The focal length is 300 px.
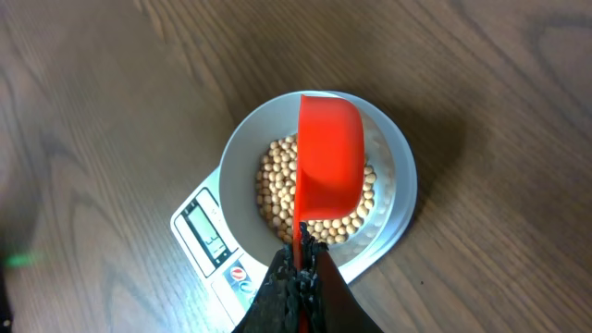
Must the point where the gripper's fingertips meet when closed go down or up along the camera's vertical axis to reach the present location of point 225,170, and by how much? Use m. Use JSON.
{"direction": "up", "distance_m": 0.031}

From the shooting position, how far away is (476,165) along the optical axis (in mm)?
237

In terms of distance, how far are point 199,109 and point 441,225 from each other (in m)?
0.265

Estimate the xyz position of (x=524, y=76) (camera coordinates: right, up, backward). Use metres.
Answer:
(0.184, 0.071, -0.237)

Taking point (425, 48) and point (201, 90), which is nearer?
point (425, 48)

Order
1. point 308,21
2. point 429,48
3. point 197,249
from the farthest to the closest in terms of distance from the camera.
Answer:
point 308,21, point 197,249, point 429,48

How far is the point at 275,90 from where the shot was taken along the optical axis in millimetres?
306

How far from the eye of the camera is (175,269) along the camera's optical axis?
1.014 ft

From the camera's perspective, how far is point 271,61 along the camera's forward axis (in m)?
0.314

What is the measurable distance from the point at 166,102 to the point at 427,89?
280mm

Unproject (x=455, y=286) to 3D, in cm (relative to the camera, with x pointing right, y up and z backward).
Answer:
(12.4, -9.3, -22.8)

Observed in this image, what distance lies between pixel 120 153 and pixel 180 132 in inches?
3.47

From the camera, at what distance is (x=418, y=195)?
247 millimetres

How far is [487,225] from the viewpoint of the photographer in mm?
228

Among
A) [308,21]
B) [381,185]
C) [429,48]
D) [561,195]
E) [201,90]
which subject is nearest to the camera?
[381,185]

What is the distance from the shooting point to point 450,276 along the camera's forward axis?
0.230m

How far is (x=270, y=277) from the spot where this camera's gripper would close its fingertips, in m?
0.016

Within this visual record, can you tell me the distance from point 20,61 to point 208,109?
0.362m

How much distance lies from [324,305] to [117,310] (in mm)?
353

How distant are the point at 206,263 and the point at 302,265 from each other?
0.221 metres

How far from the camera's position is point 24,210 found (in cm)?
39.8

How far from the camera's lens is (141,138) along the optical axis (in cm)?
35.2

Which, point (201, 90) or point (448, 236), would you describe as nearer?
point (448, 236)

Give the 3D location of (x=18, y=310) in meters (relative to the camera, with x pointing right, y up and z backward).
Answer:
(-0.340, -0.180, -0.370)

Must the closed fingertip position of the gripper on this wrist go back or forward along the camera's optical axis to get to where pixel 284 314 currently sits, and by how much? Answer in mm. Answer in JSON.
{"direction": "back", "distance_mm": 34}

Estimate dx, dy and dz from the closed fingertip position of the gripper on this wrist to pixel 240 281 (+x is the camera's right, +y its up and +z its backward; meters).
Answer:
(-0.046, -0.068, -0.169)

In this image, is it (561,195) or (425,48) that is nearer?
(561,195)
